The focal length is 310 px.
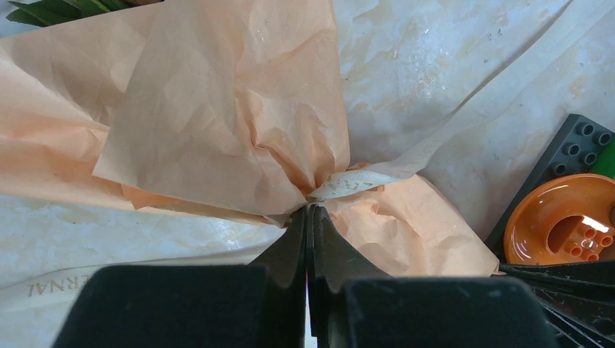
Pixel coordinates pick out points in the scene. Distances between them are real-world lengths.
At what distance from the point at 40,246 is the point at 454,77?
32.6 centimetres

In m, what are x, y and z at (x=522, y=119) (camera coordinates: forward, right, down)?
(0.228, 0.154, -0.040)

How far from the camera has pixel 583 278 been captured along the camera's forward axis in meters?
0.17

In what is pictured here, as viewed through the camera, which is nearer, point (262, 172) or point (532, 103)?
point (262, 172)

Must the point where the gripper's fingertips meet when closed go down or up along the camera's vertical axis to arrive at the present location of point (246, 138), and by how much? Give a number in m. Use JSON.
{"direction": "up", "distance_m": 0.035}

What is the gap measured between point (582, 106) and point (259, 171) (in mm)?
242

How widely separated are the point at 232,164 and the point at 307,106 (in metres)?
0.04

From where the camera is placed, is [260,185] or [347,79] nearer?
[260,185]

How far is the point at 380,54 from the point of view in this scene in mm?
208

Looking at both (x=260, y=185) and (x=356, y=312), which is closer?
(x=356, y=312)

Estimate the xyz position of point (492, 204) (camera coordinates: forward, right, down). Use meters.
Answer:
(0.247, 0.143, 0.024)

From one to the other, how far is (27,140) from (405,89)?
0.742 ft

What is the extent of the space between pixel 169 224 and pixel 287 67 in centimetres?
15.5

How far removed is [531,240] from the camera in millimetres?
229

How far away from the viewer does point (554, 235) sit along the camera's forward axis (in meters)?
0.23

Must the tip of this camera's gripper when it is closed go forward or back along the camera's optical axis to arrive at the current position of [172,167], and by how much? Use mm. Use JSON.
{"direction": "back", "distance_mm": 26}

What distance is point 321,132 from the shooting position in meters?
0.15

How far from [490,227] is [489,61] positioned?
5.09 inches

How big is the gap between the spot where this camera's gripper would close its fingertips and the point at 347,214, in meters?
0.04

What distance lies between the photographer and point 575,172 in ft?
0.76

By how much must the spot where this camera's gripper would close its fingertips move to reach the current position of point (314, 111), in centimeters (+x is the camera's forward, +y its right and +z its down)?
(0.1, 0.1, -4.9)

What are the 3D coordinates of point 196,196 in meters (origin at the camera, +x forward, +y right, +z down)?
(0.128, -0.048, 0.009)

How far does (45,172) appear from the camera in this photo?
0.545 ft

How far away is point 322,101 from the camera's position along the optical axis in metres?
0.15

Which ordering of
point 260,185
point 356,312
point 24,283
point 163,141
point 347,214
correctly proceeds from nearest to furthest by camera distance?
point 356,312 < point 163,141 < point 260,185 < point 347,214 < point 24,283

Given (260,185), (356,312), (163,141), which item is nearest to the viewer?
(356,312)

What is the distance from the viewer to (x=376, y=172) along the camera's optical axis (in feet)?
0.54
